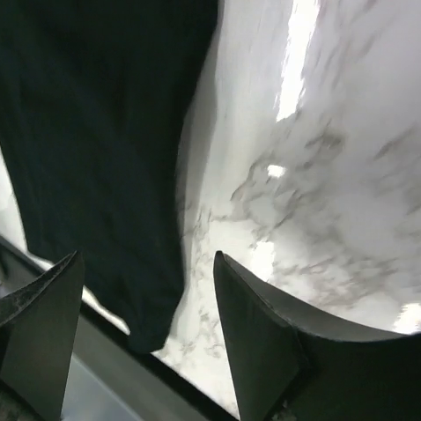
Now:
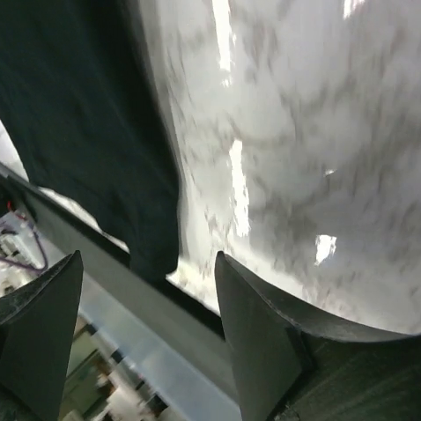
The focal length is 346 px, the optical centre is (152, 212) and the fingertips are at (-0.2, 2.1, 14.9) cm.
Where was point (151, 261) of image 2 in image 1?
[149, 339]
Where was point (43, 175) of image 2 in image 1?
[48, 251]
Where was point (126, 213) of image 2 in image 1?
[130, 298]
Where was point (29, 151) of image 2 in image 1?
[40, 233]
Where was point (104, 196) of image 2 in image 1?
[111, 282]
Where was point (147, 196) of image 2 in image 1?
[154, 290]
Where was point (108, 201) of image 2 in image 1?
[114, 286]
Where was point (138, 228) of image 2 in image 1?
[141, 311]
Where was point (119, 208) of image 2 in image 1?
[123, 293]
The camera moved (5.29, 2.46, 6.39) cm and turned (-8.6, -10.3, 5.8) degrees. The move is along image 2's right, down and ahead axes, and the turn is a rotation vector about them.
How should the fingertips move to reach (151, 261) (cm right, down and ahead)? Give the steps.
Match in image 1: (149, 339)
Lens distortion: small
With the camera's turn undone = (149, 339) rotated by (8.6, 10.3, -5.8) degrees = (221, 281)
Disparity in x = 221 − 151 = 70 px
Pixels from centre = 221 − 152 = 69 px
Depth = (focal length × move right − pixels from centre × move ahead) / disparity = (346 × 5.29 − 69 × 6.39) / 70 = (1830.34 − 440.91) / 70 = 1389.43 / 70 = 19.8 cm
Right of the camera = (x − centre x) × depth / focal length = (151 − 152) × 19.8 / 346 = -0.1 cm
Down from the camera = (y − centre y) × depth / focal length = (261 − 212) × 19.8 / 346 = 2.8 cm
Offset = (right, down, depth) − fingertips = (-0.1, 2.8, 19.8) − (-0.2, 2.1, 14.9) = (0.1, 0.7, 4.9) cm
Between the fingers? no
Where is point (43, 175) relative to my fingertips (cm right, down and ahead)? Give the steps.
Match in image 1: (48, 251)
Lens distortion: small
With the camera's turn undone = (48, 251) rotated by (8.6, 10.3, -5.8) degrees = (115, 205)
Disparity in x = 115 − 43 = 72 px
Pixels from centre = 115 − 152 = -37 px
Depth = (focal length × move right − pixels from centre × move ahead) / disparity = (346 × 5.29 − (-37) × 6.39) / 72 = (1830.34 − (-236.43)) / 72 = 2066.77 / 72 = 28.7 cm
Right of the camera = (x − centre x) × depth / focal length = (43 − 152) × 28.7 / 346 = -9.0 cm
Down from the camera = (y − centre y) × depth / focal length = (175 − 212) × 28.7 / 346 = -3.1 cm
Offset = (right, down, depth) − fingertips = (-9.0, -3.1, 28.7) − (-0.2, 2.1, 14.9) = (-8.8, -5.2, 13.8) cm
Between the fingers? no
